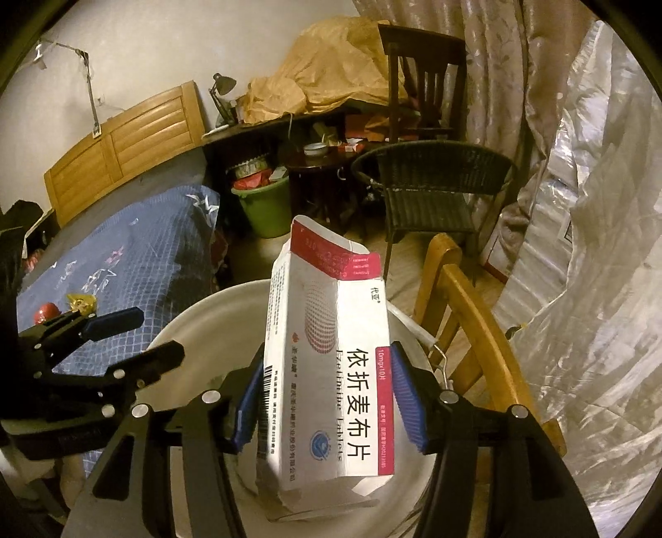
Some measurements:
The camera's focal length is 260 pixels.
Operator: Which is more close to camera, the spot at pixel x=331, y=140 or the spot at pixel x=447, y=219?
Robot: The spot at pixel x=447, y=219
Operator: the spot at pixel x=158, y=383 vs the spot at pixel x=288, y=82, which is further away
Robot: The spot at pixel x=288, y=82
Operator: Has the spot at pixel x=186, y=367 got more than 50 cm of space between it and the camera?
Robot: Nope
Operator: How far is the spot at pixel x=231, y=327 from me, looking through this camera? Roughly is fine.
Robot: 24 cm
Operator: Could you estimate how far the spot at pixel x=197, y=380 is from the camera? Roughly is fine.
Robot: 23 cm
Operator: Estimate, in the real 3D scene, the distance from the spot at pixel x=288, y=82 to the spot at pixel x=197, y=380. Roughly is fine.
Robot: 145 cm
